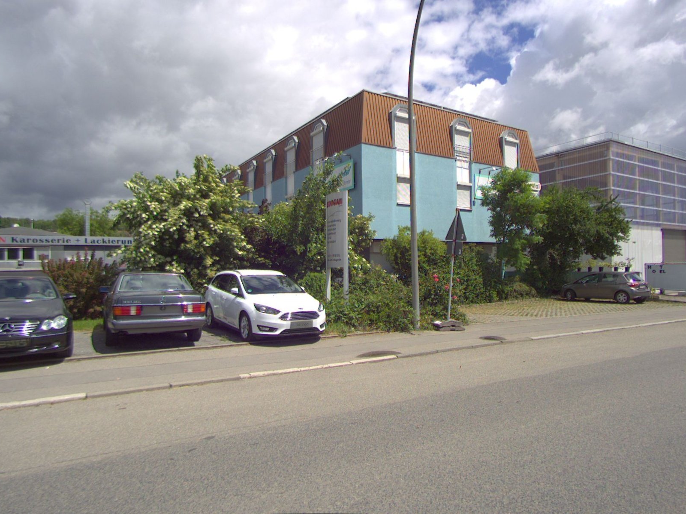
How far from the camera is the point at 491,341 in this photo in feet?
30.3

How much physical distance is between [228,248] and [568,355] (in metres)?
10.8

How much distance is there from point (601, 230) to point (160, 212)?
22.5 m

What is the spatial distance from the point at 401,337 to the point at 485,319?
415 cm

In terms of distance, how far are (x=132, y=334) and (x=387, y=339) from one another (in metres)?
5.44

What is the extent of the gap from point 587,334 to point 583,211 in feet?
55.3

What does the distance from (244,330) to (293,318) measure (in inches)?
45.0

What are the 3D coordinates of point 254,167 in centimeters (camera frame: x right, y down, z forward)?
(-741, -716, 3481)

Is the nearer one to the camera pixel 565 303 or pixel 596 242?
pixel 565 303

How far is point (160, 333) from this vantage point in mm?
9053

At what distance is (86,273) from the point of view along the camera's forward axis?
13364mm

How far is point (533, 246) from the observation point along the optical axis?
26.3 metres

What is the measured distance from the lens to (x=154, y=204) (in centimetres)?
1249

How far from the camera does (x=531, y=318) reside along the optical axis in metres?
13.0

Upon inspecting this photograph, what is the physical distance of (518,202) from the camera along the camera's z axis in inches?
856

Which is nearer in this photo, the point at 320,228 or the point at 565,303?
the point at 320,228

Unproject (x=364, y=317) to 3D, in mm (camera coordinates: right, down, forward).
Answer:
(516, 1421, 10432)

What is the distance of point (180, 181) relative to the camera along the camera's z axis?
13465mm

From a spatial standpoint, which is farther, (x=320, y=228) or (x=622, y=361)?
(x=320, y=228)

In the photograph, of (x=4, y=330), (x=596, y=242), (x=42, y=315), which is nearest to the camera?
(x=4, y=330)

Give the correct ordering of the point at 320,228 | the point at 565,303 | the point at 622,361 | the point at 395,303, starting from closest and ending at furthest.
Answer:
the point at 622,361 < the point at 395,303 < the point at 320,228 < the point at 565,303

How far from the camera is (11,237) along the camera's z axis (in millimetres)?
26934

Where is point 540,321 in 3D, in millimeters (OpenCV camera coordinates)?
(5639, 1773, 12388)
